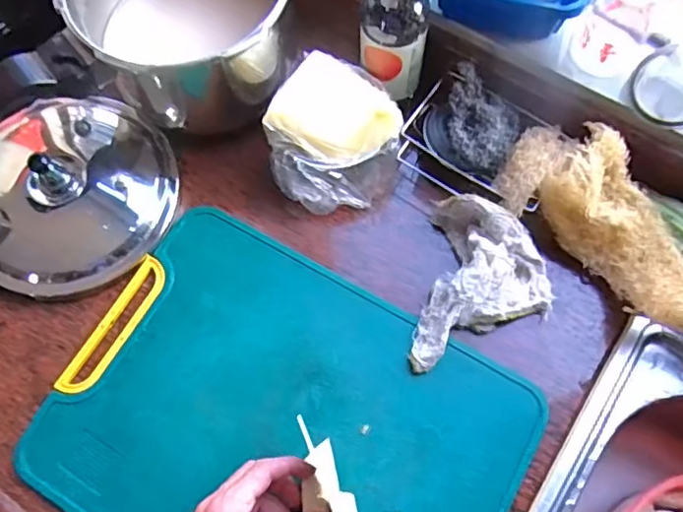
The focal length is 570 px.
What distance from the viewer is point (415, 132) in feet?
1.93

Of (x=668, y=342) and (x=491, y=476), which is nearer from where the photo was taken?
(x=491, y=476)

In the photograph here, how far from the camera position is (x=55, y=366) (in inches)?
21.34

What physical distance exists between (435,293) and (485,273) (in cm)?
5.2

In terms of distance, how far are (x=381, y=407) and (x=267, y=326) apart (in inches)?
5.06

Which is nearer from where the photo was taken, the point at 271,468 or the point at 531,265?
the point at 271,468

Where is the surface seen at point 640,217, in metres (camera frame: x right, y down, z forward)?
(0.275, -0.036, 0.529)

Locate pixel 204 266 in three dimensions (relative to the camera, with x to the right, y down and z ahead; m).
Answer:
(-0.135, 0.010, 0.564)

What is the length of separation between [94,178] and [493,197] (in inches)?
16.56

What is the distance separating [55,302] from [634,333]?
566 millimetres

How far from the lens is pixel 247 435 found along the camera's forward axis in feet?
1.68

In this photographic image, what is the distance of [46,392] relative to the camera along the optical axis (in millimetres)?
533

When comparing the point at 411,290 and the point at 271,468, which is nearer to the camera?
the point at 271,468

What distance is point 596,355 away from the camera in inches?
21.01

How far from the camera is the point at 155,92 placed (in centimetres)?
57.4

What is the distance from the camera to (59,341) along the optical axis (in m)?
0.55

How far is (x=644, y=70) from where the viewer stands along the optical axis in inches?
20.45

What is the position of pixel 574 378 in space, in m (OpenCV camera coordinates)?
(0.213, 0.112, 0.526)

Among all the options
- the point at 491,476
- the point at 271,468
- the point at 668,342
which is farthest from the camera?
the point at 668,342

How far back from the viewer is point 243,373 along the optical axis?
0.53 metres

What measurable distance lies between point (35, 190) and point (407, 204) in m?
0.37

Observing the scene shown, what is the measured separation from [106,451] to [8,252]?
22.1 cm

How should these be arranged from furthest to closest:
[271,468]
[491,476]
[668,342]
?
[668,342], [491,476], [271,468]
